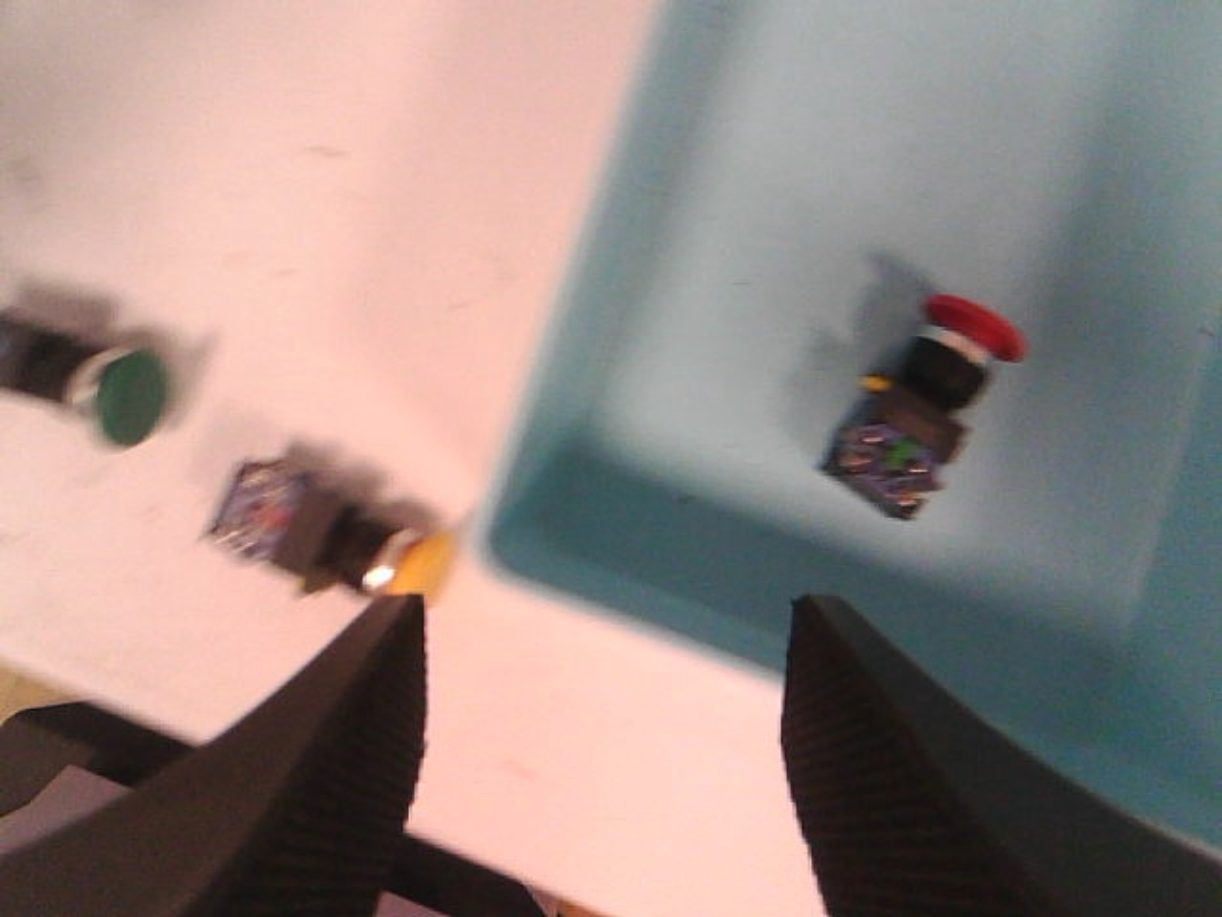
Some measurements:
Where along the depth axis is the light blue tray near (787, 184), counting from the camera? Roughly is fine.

Along the camera's viewing axis, the light blue tray near (787, 184) is 366 millimetres out.

